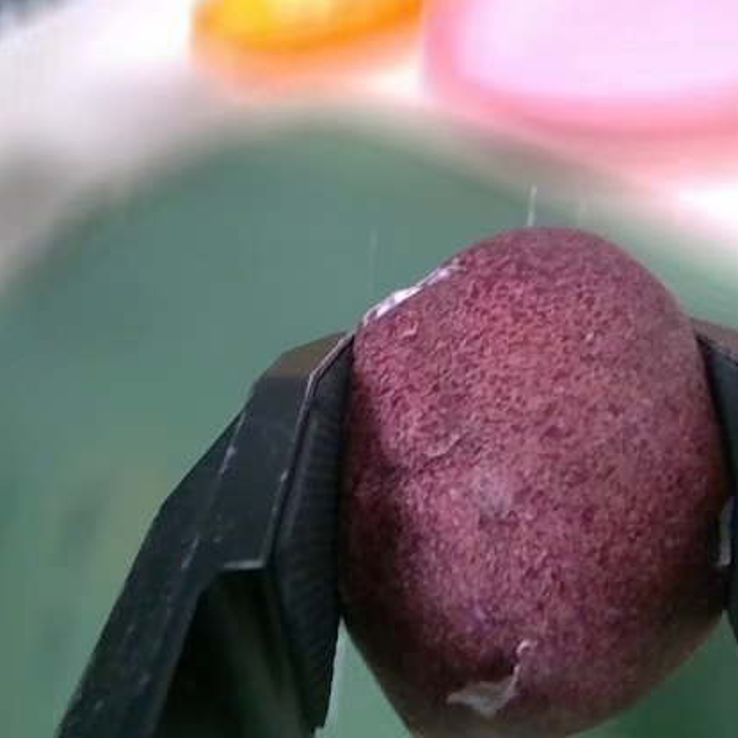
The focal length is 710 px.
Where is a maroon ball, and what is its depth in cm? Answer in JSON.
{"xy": [536, 484], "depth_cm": 7.0}
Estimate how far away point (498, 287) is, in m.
0.083
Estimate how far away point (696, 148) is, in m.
0.197
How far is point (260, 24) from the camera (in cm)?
34.4
